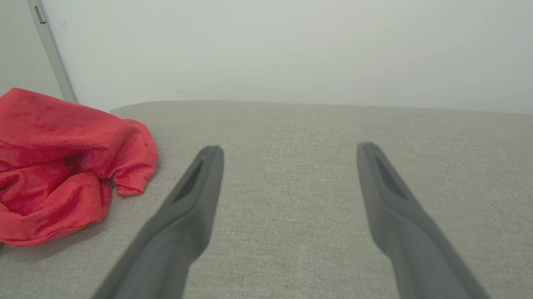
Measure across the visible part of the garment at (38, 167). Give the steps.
True size: about 12.4 cm
Edge pixels: (9, 90), (64, 235)
Apparent size = sqrt((64 - 9)^2 + (235 - 90)^2) = 155 px
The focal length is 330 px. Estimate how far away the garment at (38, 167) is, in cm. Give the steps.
Distance from the camera = focal length * true size / apparent size = 330 * 12.4 / 155 = 26.4 cm
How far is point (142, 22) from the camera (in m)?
0.676
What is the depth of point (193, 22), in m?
0.660
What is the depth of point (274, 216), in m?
0.281
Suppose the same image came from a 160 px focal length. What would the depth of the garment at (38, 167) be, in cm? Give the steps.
Distance from the camera = focal length * true size / apparent size = 160 * 12.4 / 155 = 12.8 cm
